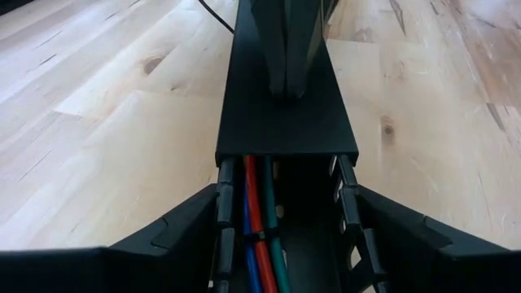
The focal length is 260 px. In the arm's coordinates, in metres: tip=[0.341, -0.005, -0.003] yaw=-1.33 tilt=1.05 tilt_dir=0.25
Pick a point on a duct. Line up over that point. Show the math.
Duct: pixel (285, 107)
Spot straight below the gripper: (285, 206)
Error right in the image ≈ 0.000 m
Error up in the image ≈ 0.034 m
Image right, in the arm's axes = (cos(yaw), sin(yaw)) = (cos(-1.33), sin(-1.33)) = (0.238, -0.971)
Image up, in the arm's axes = (-sin(yaw), cos(yaw)) = (0.971, 0.238)
Move = error right × image right + error up × image up = 0.000 × (0.238, -0.971) + 0.034 × (0.971, 0.238) = (0.033, 0.008) m
New position = tip + move = (0.341, -0.005) + (0.033, 0.008) = (0.374, 0.003) m
Length of the move = √(0.033² + 0.008²) = 0.034 m
Lined up before moving (within 0.02 m)? 0.034 ≥ 0.02, so no
